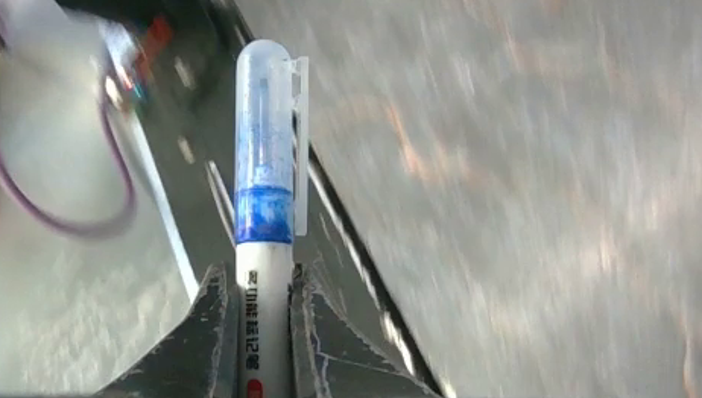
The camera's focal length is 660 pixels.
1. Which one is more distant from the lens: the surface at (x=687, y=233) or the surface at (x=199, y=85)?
surface at (x=199, y=85)
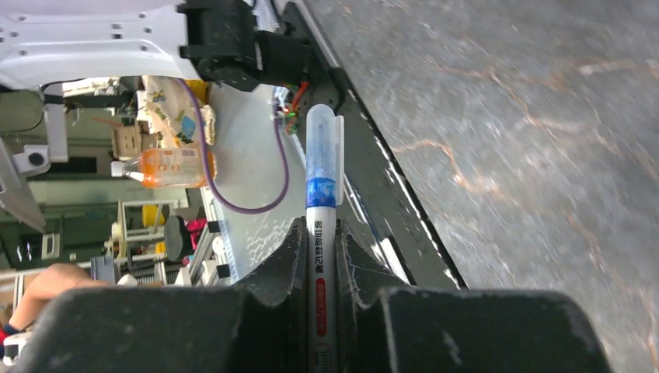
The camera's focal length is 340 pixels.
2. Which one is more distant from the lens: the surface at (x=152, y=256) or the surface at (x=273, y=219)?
surface at (x=152, y=256)
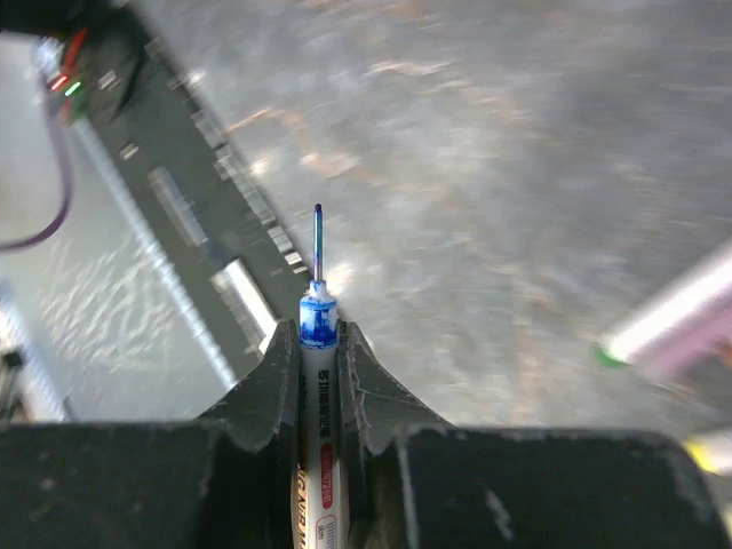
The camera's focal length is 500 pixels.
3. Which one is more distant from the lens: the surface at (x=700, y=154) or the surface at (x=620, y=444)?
surface at (x=700, y=154)
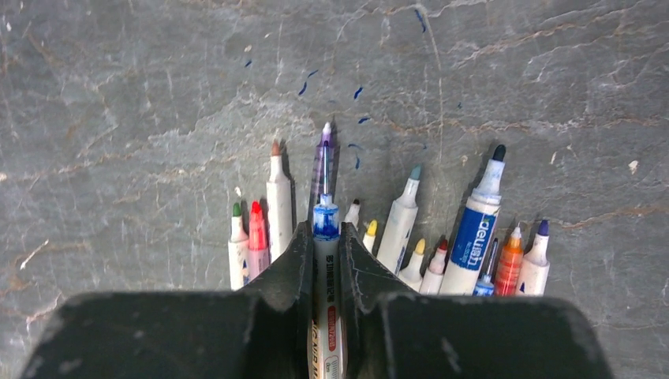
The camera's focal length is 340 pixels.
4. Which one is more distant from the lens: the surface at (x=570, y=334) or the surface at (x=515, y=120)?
surface at (x=515, y=120)
